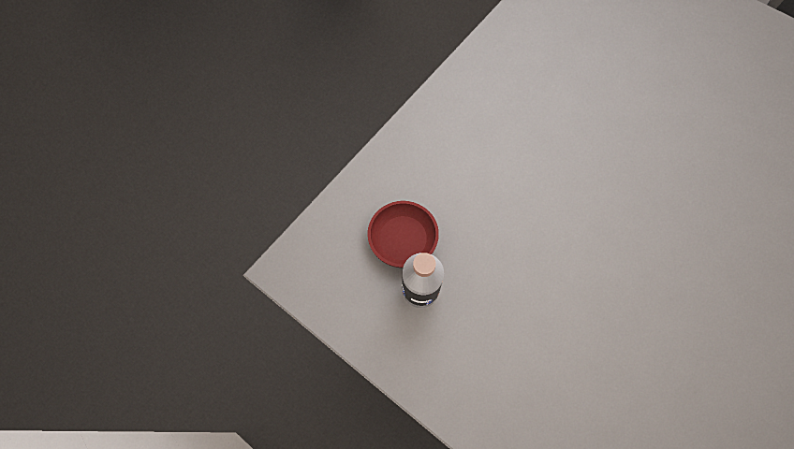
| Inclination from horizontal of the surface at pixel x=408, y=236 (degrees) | 0 |
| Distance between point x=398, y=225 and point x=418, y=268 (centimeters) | 17.6 |
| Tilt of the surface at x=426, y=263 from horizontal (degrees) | 0 |
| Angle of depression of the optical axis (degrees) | 68 |
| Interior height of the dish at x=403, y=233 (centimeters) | 2.1 |
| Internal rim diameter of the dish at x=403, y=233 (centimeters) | 10.4 |
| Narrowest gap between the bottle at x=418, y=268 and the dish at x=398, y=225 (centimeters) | 0.5 |
